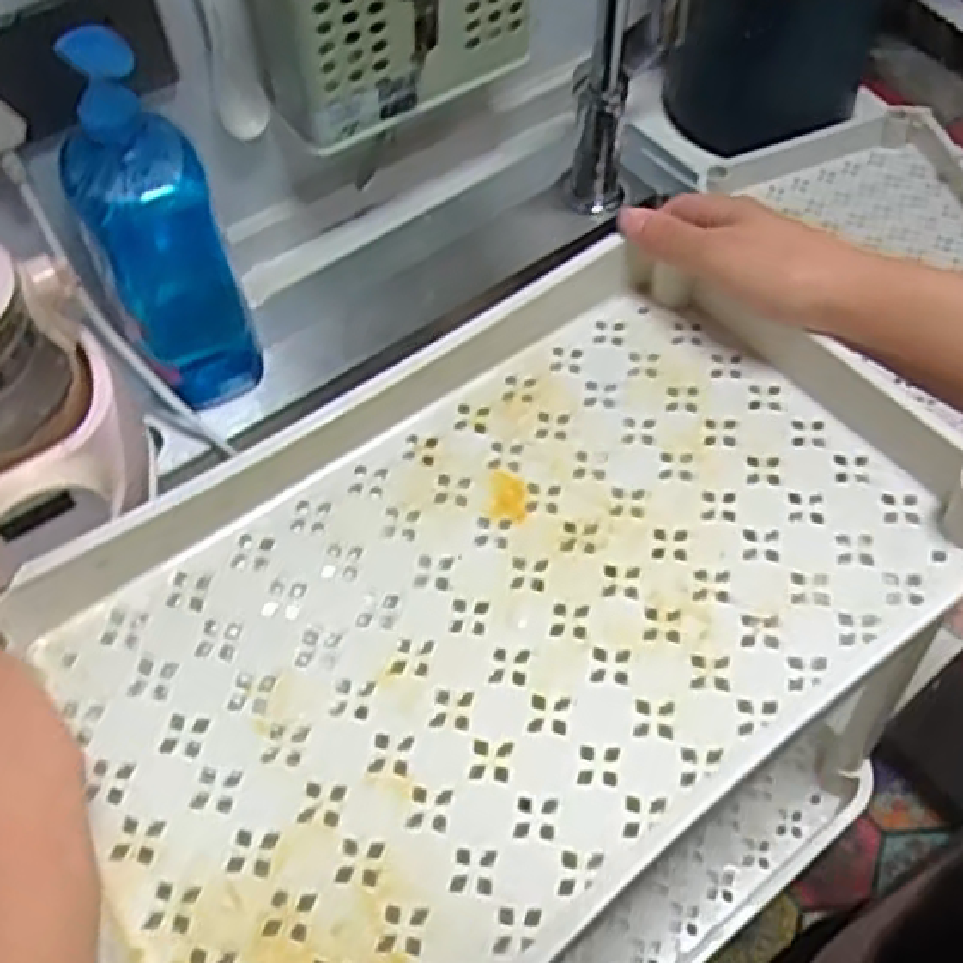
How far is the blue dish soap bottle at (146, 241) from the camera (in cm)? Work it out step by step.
Endpoints: (71, 29), (223, 403)
Physical span ≈ 27.2 cm
Apparent span = √((223 - 71)² + (403 - 29)²) = 404 px
Focal length ≈ 1090 px
Depth = focal length · physical span / apparent span = 1090 · 27.2 / 404 = 73.4 cm
